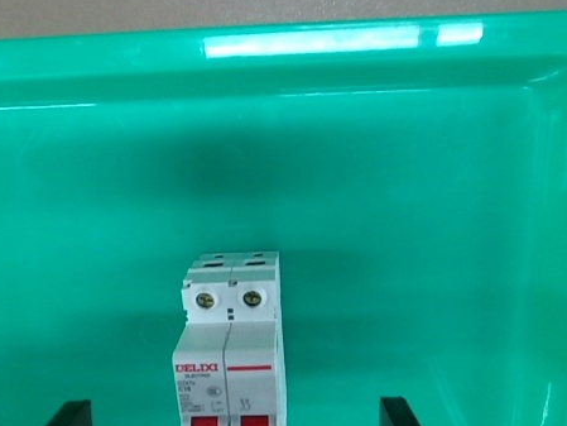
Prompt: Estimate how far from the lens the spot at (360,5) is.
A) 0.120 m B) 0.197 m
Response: B)

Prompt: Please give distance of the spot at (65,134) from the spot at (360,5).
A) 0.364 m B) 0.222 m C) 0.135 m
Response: C)

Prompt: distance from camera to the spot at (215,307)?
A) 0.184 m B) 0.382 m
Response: A)

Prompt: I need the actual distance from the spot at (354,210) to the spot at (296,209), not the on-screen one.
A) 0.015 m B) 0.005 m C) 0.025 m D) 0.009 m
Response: C)

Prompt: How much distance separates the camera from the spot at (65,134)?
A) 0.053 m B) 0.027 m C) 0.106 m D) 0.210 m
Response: D)

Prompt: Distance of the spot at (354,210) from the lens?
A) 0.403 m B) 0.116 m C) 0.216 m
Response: C)

